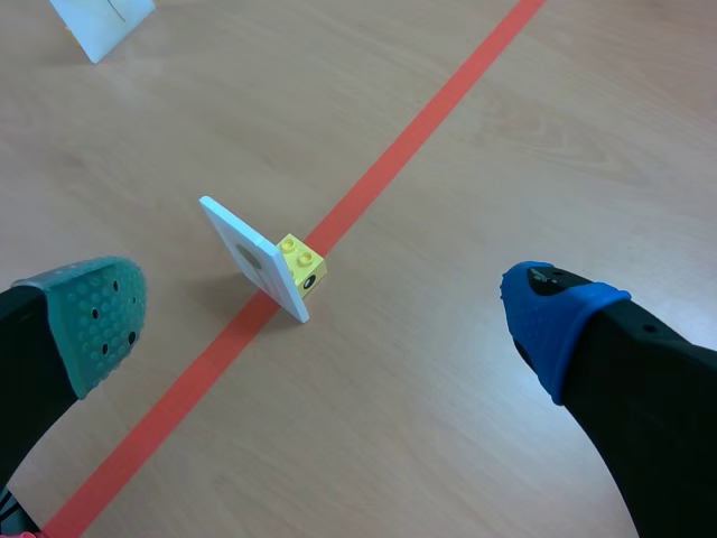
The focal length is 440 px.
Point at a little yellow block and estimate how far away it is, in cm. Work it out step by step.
Location: (307, 266)
Edge pixels: (292, 234), (314, 283)
Span in pixels = sqrt((314 - 292)**2 + (283 - 234)**2) = 54 px
Real span ~ 3.5 cm
Depth = focal length * real span / span in pixels = 440 * 3.5 / 54 = 28.5 cm
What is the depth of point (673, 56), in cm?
37.2
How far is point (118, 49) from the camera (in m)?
0.416
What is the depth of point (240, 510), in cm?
24.4
